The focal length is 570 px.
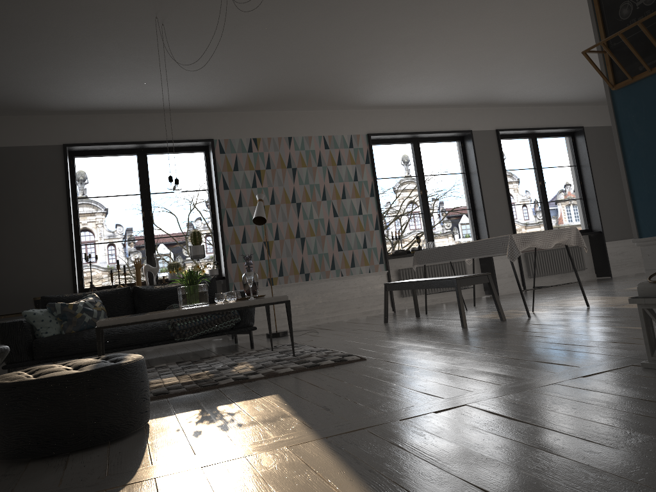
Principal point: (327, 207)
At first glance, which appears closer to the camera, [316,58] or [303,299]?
[316,58]

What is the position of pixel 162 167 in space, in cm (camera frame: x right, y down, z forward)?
(-1104, -265, 3777)

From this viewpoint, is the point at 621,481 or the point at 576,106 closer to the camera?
the point at 621,481

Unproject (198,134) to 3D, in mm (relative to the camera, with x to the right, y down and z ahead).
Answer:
(-1722, -970, 7526)

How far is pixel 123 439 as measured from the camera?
2566 millimetres

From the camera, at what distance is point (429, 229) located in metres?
8.72

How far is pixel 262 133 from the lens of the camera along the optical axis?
7835 mm

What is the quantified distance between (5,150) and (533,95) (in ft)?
24.4

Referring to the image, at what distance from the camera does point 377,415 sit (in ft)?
7.88

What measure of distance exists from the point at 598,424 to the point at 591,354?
134 cm

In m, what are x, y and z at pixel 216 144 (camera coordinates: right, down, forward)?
(-1.50, -0.84, 7.59)

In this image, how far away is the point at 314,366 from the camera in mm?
3883

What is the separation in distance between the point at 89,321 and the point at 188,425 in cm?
319

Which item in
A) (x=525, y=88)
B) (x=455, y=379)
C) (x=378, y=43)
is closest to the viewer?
(x=455, y=379)

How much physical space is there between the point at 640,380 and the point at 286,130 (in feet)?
20.2

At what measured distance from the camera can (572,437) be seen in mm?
1810

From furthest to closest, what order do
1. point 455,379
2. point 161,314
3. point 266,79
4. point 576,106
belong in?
point 576,106
point 266,79
point 161,314
point 455,379

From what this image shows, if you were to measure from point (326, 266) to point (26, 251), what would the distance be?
3.72 meters

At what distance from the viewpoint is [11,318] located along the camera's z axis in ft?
21.2

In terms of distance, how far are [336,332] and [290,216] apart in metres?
2.11

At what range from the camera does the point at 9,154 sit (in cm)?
671

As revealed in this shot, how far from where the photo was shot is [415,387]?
287cm

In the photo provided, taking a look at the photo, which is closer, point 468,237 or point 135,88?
point 135,88
